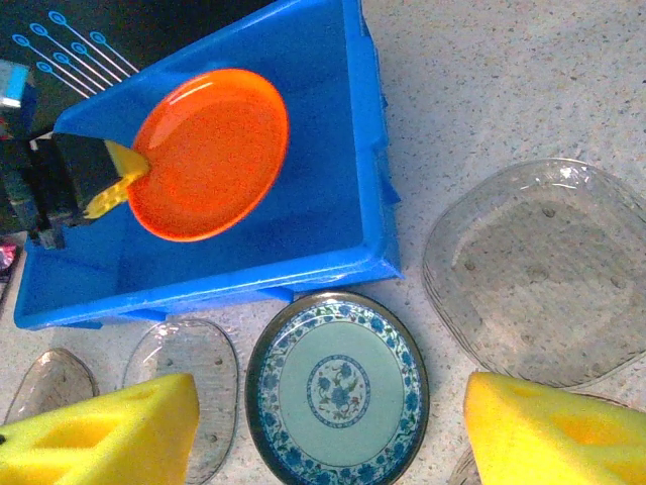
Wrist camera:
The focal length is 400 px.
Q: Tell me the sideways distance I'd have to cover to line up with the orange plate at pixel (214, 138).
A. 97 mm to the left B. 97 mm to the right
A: A
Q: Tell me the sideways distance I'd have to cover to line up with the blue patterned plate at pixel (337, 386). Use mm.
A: 8 mm to the right
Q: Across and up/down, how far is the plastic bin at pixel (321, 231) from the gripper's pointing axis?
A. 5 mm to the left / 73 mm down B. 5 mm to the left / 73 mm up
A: A
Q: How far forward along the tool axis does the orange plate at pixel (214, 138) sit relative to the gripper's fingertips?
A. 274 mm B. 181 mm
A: A
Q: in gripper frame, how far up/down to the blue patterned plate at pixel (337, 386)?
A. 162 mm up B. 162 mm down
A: B
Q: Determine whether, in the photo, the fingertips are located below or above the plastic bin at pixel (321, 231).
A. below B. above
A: A
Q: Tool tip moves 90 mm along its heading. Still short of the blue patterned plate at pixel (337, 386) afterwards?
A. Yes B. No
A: A
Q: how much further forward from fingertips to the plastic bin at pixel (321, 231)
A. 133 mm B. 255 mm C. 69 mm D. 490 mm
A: B
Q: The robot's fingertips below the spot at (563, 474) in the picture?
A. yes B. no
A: B
